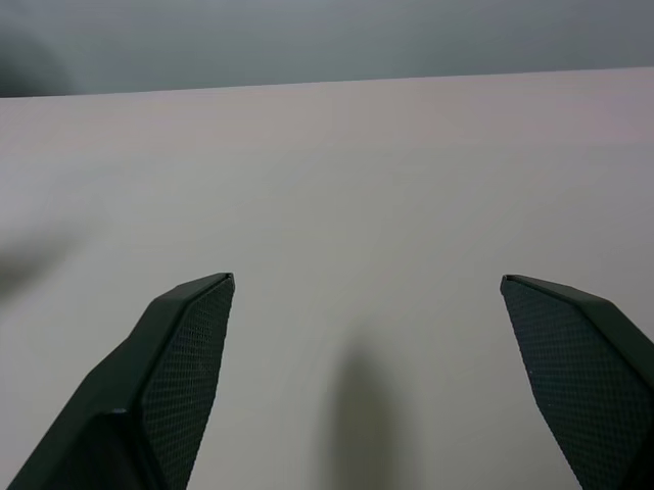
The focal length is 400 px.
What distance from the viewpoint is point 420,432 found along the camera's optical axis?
0.13 metres

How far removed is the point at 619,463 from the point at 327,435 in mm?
89

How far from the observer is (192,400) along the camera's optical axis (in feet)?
0.24

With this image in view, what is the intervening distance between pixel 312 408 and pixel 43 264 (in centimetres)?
17.2

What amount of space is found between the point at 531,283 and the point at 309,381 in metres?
0.09

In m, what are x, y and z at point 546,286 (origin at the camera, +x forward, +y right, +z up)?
(0.086, 0.048, -0.009)

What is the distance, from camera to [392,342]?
0.15 meters

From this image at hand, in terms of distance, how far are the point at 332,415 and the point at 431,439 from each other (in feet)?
0.11

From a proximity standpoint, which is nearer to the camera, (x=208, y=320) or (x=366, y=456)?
(x=208, y=320)

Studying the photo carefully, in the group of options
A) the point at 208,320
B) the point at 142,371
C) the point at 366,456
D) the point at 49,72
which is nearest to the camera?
the point at 142,371

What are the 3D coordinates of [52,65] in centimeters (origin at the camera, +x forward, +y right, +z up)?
(82.4, -55.6, 37.1)

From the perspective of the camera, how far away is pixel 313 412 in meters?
0.14

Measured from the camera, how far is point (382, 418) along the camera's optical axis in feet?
0.44

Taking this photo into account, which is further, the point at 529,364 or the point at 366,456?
the point at 366,456

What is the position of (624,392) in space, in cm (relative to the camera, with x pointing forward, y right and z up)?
(6.1, 4.6, -2.3)

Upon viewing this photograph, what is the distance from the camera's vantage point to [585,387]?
69mm

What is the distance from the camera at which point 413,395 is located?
0.453 ft

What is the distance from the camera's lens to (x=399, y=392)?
14.0cm

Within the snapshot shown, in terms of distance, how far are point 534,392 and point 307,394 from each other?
0.08m

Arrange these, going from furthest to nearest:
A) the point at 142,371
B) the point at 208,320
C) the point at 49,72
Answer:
the point at 49,72, the point at 208,320, the point at 142,371

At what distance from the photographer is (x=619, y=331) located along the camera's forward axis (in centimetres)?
6.7

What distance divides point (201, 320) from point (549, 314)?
69mm

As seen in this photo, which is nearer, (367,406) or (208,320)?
(208,320)
